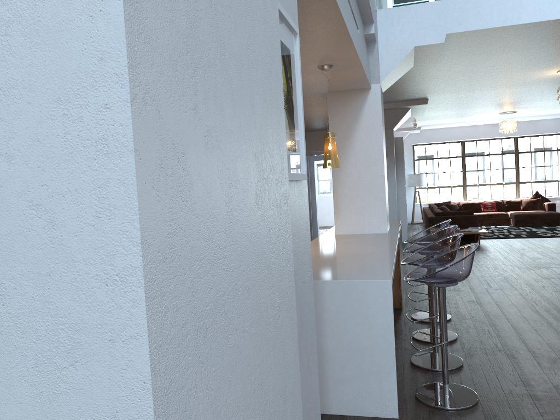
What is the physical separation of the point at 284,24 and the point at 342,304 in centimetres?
198

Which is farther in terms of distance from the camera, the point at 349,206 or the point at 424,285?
the point at 424,285

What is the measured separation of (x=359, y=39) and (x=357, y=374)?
2719mm

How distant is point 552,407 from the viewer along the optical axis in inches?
118

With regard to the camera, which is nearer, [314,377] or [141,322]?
[141,322]

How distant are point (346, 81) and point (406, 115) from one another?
5.84 m

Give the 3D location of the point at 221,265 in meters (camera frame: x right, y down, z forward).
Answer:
(-0.08, 0.07, 0.65)

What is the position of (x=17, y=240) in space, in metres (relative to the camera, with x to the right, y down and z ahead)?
(-0.26, 0.03, 0.49)

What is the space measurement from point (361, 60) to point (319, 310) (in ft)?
7.79

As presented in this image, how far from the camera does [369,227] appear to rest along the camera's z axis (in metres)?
5.55

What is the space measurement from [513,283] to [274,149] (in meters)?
6.36

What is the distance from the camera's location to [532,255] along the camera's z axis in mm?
8460

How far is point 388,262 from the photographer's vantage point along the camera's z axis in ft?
11.7

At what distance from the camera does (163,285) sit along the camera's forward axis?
0.49 metres

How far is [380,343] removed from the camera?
297cm

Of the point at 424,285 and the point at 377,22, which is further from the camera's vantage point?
the point at 424,285

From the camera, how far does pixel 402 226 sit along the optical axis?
11153 millimetres

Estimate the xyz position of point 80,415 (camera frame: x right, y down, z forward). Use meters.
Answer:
(-0.20, 0.21, 0.48)

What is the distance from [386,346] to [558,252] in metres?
7.06

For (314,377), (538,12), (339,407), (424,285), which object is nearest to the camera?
(314,377)

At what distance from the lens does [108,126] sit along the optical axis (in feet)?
1.50

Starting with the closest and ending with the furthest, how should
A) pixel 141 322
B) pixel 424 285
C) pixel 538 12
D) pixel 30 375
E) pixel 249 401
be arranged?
1. pixel 141 322
2. pixel 30 375
3. pixel 249 401
4. pixel 538 12
5. pixel 424 285

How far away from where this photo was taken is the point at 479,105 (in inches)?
425
